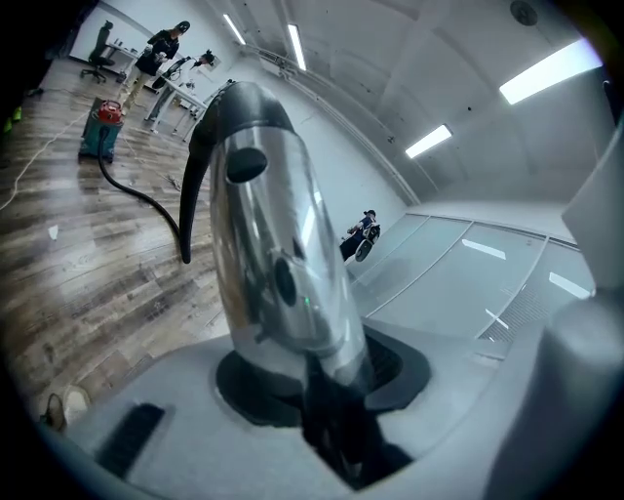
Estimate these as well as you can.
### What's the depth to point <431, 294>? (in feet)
4.5

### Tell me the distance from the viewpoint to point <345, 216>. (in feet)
12.7

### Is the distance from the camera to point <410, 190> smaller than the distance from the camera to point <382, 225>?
Yes.

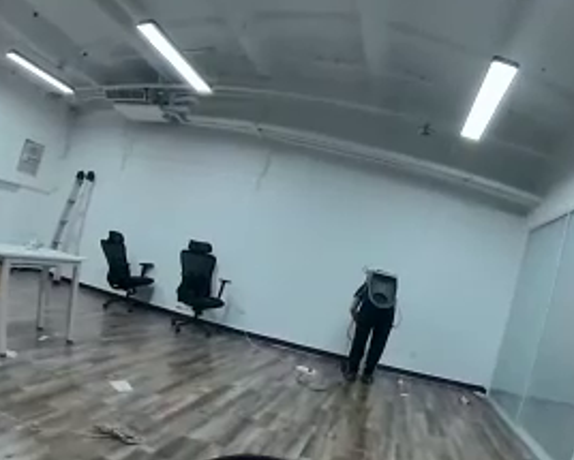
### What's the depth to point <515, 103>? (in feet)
10.4

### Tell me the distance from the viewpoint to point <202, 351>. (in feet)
11.4

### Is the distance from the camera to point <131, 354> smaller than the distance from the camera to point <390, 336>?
Yes.

